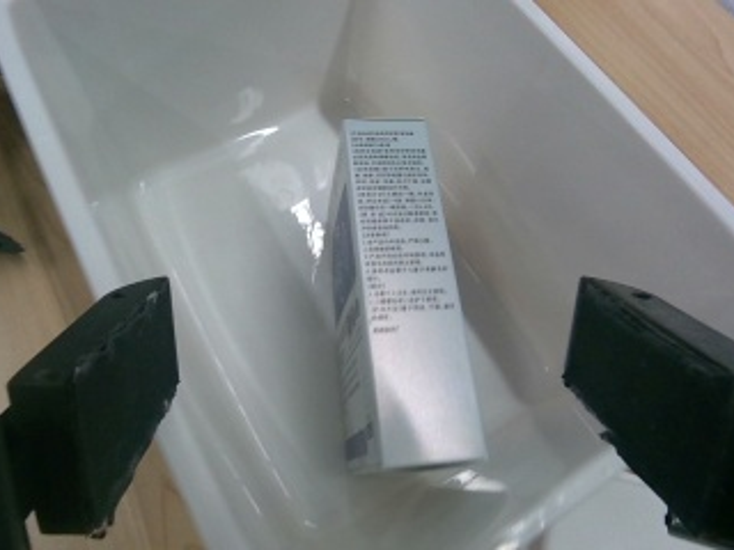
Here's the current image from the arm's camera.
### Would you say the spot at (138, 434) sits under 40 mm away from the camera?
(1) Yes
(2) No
(2) No

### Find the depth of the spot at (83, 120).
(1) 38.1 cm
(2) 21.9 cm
(2) 21.9 cm

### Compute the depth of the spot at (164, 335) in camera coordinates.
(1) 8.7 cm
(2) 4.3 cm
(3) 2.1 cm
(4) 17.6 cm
(1) 8.7 cm

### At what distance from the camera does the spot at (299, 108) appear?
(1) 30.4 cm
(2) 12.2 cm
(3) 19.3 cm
(1) 30.4 cm

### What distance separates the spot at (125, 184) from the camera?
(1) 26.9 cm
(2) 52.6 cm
(1) 26.9 cm

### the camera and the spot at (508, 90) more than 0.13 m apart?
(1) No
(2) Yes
(2) Yes

